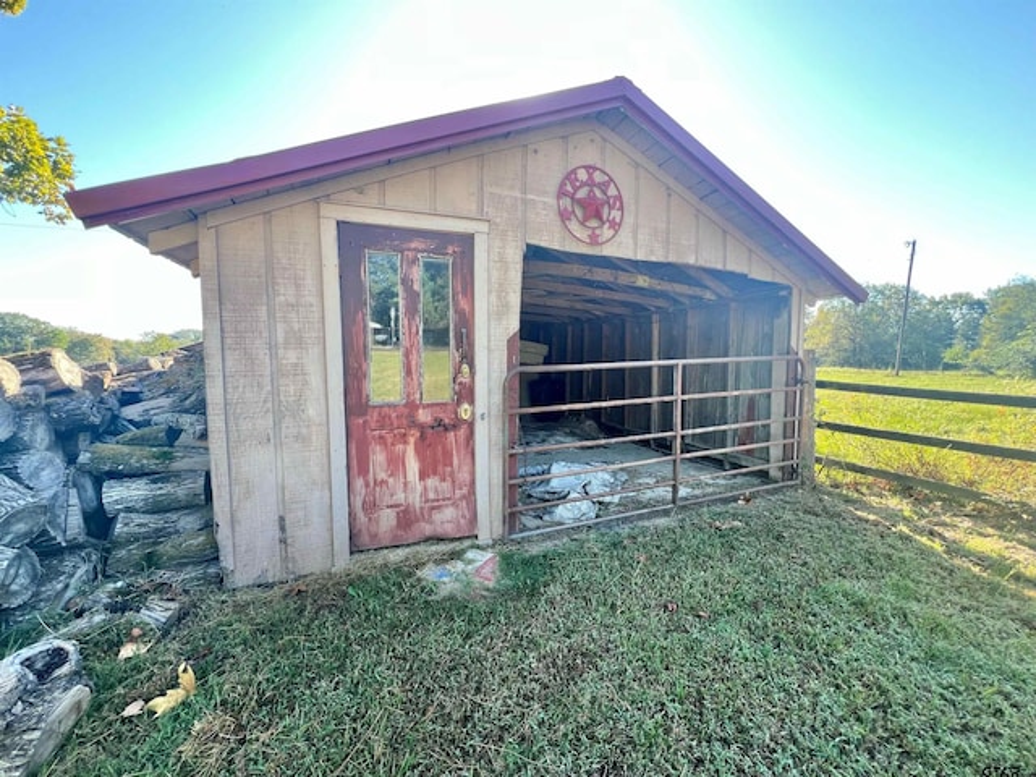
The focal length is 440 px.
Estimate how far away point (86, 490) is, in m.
3.424
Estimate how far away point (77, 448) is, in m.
3.926
